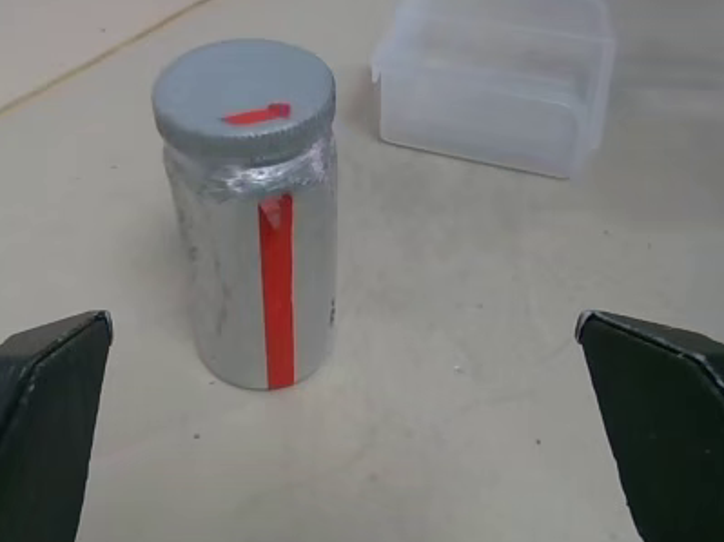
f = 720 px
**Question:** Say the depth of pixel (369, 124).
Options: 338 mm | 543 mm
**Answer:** 338 mm

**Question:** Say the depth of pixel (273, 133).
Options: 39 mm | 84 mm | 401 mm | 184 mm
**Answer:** 184 mm

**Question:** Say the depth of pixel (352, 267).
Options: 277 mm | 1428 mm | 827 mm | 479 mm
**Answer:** 277 mm

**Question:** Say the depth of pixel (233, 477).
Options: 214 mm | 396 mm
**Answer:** 214 mm

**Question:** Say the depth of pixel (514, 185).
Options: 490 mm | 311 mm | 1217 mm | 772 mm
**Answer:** 311 mm

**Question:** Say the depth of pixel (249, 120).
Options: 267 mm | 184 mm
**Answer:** 184 mm

